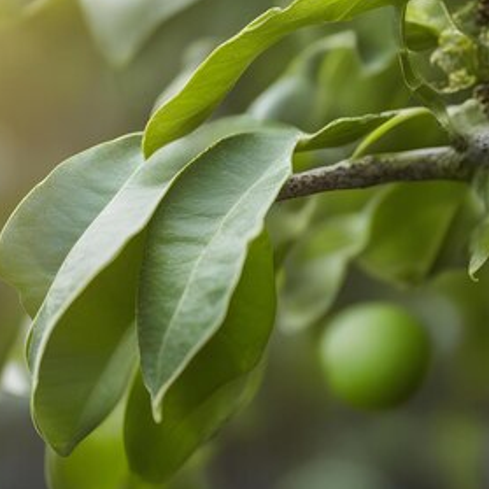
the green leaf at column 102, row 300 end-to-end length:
4 in
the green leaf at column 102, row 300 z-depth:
22 in
